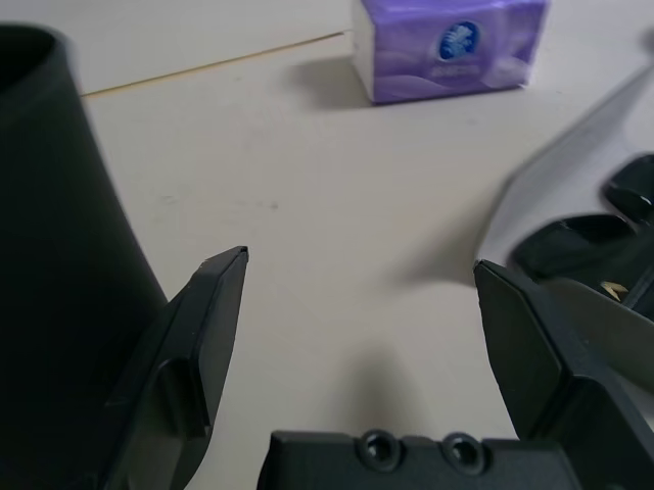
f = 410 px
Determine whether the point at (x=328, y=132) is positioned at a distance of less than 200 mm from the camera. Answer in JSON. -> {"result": false}
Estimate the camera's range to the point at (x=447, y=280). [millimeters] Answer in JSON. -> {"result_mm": 185}
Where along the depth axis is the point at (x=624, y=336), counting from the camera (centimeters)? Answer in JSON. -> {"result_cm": 13.8}
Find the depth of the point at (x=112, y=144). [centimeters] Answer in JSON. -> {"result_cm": 29.6}
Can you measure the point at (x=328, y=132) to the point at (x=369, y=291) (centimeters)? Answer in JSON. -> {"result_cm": 14.3}
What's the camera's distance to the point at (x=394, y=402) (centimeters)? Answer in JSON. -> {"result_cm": 14.8}
